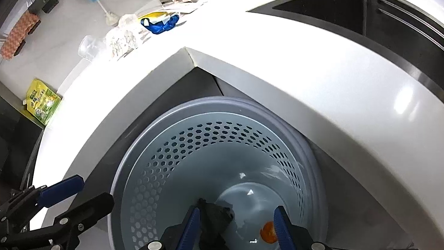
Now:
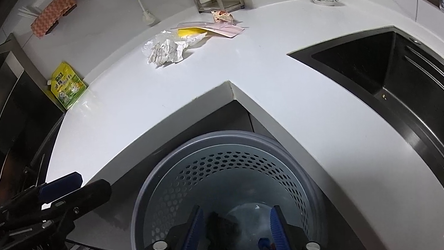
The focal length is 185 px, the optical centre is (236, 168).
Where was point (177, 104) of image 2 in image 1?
[134, 82]
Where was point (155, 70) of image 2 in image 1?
[117, 61]
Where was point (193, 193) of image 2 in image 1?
[173, 180]
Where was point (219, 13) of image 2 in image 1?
out of view
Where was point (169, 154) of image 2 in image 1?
[136, 139]
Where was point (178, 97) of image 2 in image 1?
[136, 75]
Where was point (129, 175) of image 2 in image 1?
[99, 170]
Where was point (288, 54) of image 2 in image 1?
[248, 11]
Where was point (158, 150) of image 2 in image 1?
[123, 137]
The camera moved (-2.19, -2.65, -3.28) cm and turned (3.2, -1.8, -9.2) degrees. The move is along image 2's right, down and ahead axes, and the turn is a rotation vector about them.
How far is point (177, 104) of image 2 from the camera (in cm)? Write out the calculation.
Match in image 1: (134, 82)
Lens distortion: too large to triangulate
Estimated depth ≈ 21.7 cm
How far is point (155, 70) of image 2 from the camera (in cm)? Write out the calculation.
Match in image 1: (117, 61)
Lens distortion: too large to triangulate
Estimated depth ≈ 30.0 cm
